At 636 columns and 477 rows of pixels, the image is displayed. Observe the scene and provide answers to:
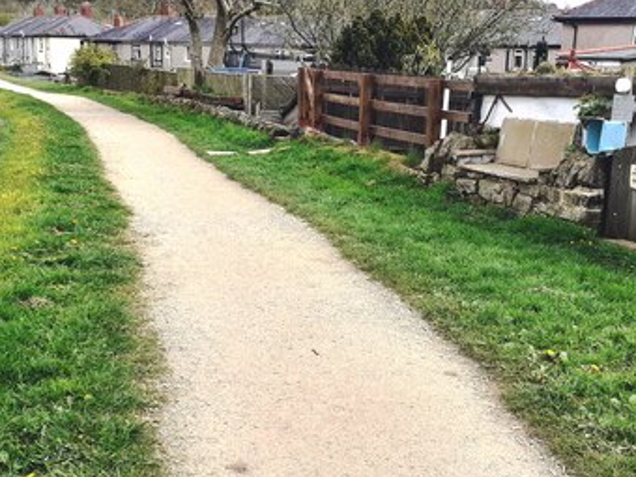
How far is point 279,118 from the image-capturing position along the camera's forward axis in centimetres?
2155

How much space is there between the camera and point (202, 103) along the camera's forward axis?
25.7 meters

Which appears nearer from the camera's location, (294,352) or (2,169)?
(294,352)

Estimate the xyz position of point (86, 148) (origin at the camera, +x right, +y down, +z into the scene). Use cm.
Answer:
(-413, -161, 1746)

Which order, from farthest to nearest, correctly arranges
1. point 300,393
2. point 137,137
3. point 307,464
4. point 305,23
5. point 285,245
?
point 305,23 > point 137,137 > point 285,245 > point 300,393 > point 307,464

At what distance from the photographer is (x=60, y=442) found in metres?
4.50

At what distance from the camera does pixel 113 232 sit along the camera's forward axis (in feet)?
32.1

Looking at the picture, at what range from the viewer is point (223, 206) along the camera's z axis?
37.7ft

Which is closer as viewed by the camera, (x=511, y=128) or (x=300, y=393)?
(x=300, y=393)

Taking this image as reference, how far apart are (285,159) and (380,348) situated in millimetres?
9358

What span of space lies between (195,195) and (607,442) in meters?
8.50

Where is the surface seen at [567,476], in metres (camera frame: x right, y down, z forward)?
(1.14, 1.09, 4.27)

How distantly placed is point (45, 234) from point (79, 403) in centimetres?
461

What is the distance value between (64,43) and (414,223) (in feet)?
206

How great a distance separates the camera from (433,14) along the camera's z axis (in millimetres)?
21421

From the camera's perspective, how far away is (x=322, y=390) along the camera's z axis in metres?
5.35

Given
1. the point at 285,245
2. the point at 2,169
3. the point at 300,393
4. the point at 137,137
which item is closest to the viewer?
the point at 300,393

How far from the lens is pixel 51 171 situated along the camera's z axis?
550 inches

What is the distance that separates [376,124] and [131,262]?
27.2 ft

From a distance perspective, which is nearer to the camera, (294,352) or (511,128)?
(294,352)

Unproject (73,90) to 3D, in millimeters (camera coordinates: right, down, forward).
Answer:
(-9934, -6037, 39770)

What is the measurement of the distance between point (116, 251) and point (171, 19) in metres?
54.2

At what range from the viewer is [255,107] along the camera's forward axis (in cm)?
2370
